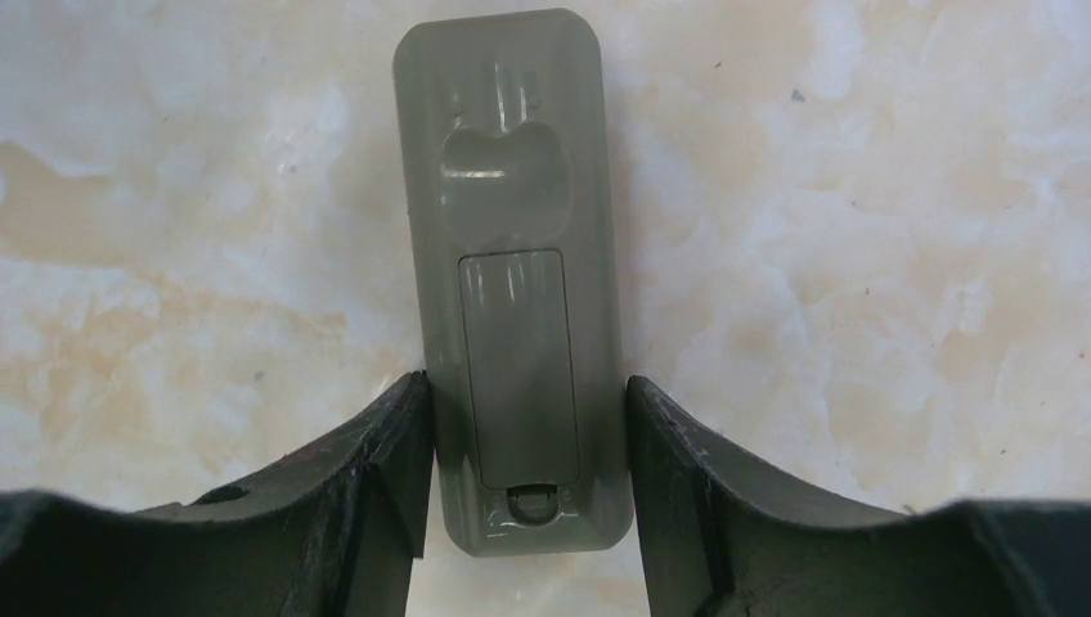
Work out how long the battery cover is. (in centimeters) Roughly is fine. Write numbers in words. Six centimetres
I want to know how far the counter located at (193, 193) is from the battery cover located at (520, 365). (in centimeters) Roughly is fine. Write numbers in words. Ten centimetres
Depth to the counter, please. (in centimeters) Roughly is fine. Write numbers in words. Fifteen centimetres
